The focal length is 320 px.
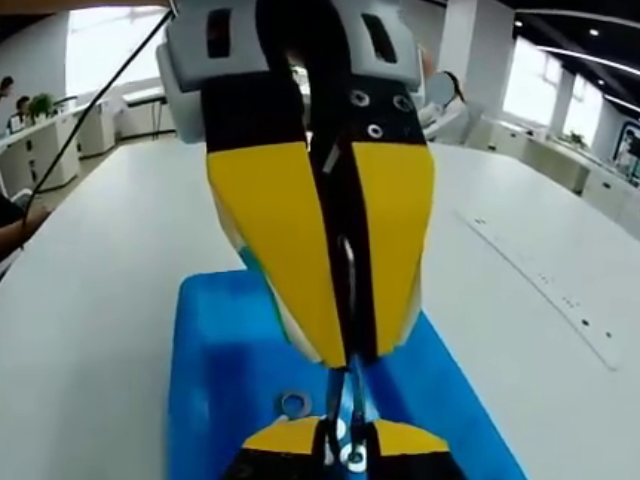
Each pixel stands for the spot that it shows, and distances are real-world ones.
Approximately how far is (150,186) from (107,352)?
0.30 m

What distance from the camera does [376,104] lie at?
2.87 inches

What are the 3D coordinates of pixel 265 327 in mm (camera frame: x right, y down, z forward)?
(-34, 52, 183)

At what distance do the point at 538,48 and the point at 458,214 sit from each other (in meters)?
5.70

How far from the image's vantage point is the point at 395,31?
83mm

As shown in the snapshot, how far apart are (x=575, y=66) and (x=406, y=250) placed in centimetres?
669.1

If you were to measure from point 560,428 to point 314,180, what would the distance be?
21.4 cm

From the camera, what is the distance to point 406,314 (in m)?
0.07

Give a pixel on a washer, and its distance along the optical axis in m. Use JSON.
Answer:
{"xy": [296, 403], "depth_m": 0.152}

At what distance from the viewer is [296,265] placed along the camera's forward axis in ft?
0.20

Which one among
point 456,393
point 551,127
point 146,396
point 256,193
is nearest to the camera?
point 256,193

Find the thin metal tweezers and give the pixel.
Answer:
[343, 399]

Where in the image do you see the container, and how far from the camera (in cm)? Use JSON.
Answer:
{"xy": [205, 376], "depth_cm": 15.5}

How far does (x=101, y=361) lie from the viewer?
15.9 centimetres

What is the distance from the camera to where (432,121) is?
195.1 centimetres

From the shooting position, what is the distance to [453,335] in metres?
0.21

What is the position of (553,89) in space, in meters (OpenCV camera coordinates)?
(3.960, -2.846, 3.954)

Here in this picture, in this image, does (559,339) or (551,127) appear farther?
(551,127)

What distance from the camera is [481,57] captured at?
319.6cm

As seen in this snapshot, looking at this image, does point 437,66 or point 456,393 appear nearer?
point 456,393
